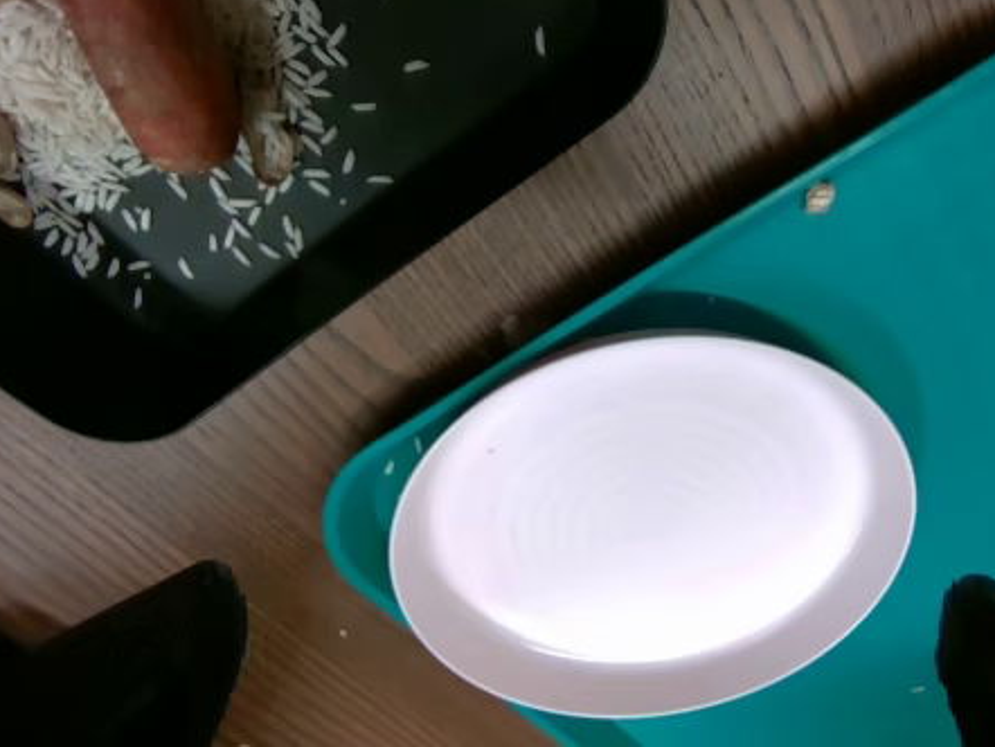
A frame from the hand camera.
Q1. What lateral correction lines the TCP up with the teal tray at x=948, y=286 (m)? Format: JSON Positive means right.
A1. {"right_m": 0.117}

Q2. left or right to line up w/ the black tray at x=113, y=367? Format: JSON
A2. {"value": "left"}

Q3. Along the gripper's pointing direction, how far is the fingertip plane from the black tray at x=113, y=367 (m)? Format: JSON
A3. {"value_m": 0.111}

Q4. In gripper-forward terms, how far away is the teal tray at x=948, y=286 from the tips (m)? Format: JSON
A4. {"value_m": 0.154}

